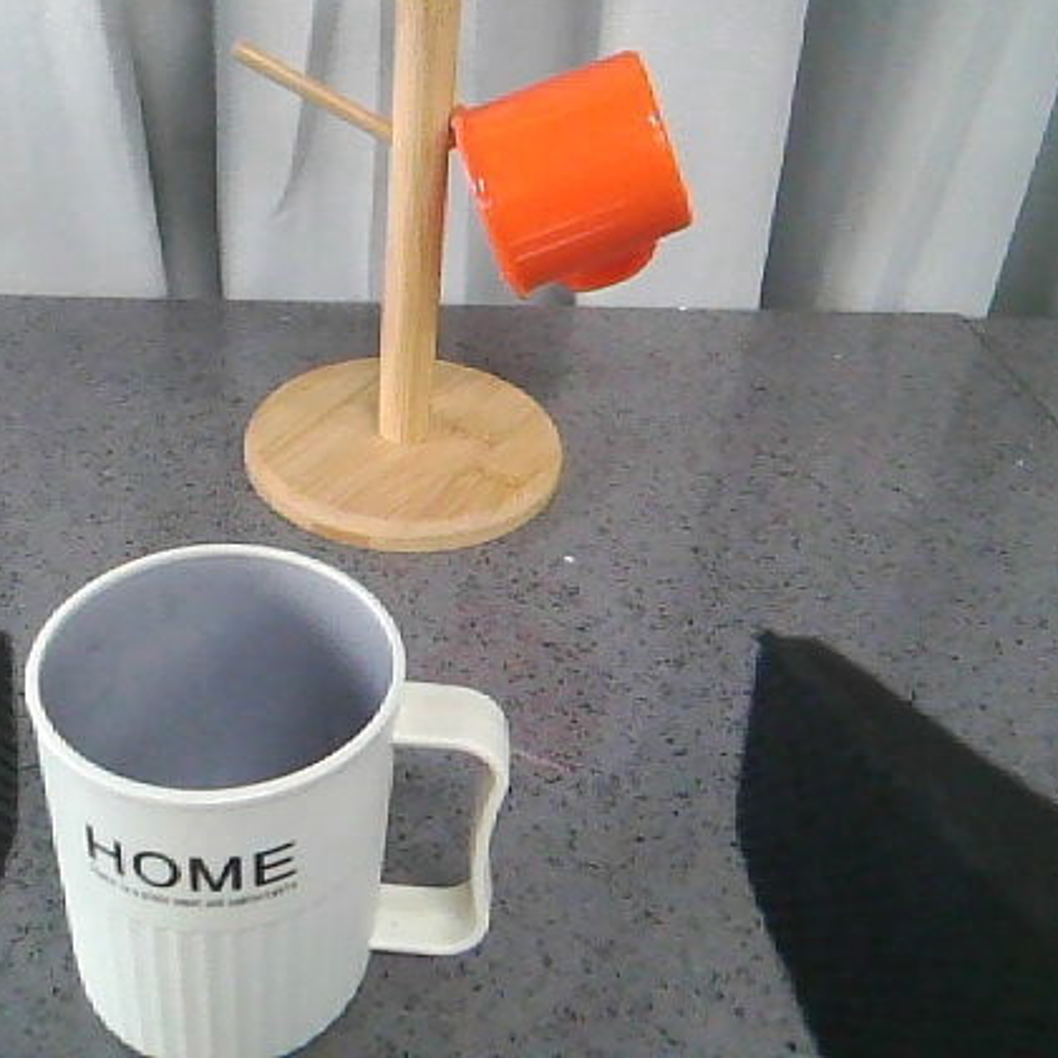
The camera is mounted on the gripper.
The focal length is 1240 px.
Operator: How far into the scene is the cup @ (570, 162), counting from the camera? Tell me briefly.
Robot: The cup @ (570, 162) sits about 421 millimeters away.
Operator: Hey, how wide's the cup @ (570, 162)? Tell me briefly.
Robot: That'd be about 67 millimeters.
